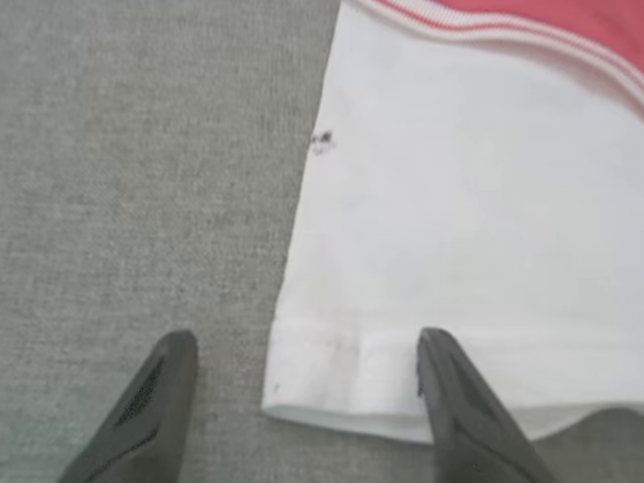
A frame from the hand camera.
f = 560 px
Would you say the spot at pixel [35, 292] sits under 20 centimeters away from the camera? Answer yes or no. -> yes
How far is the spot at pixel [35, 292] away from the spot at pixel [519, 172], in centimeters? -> approx. 10.8 centimeters
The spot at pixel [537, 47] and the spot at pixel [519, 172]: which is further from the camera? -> the spot at pixel [537, 47]
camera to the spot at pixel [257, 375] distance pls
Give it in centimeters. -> approx. 10.5 centimeters
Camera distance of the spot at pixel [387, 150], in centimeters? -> approx. 13.6 centimeters
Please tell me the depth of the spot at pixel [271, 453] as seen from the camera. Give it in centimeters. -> approx. 9.7 centimeters
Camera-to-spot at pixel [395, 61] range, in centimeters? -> approx. 15.6 centimeters
